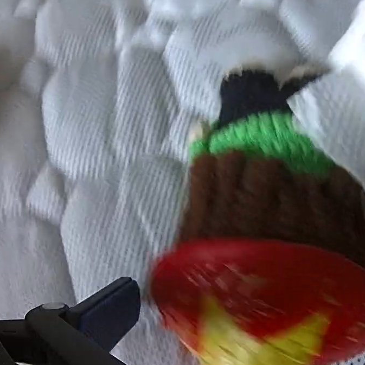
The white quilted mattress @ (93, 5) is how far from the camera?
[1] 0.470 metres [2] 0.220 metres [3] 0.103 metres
2
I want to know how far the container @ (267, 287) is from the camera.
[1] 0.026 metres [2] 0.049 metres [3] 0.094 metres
3
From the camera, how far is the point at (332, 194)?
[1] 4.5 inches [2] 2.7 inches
1
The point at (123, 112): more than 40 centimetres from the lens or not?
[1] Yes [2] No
2
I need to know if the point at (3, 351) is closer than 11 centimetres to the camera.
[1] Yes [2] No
1
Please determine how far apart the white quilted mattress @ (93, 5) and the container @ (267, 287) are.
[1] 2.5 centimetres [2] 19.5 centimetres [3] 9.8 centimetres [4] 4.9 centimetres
2
